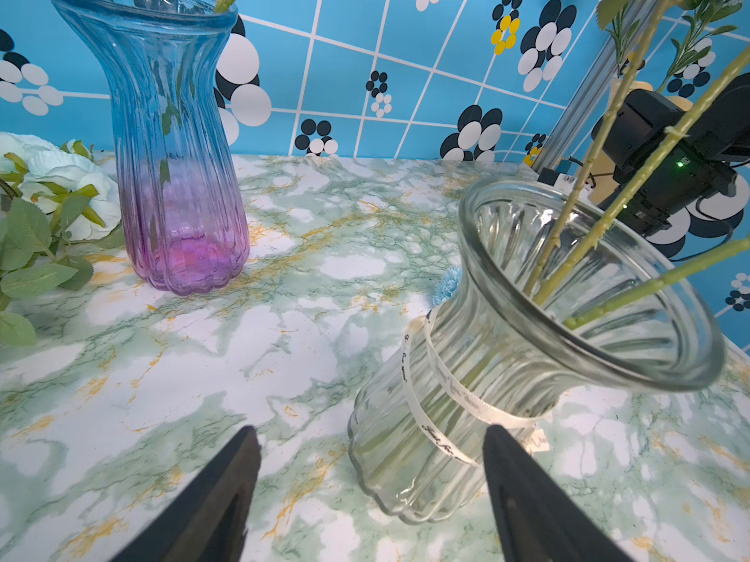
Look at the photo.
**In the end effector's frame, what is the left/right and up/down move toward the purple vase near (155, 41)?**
left 11.7 cm / up 11.2 cm

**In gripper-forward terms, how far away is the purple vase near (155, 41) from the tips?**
14.5 cm

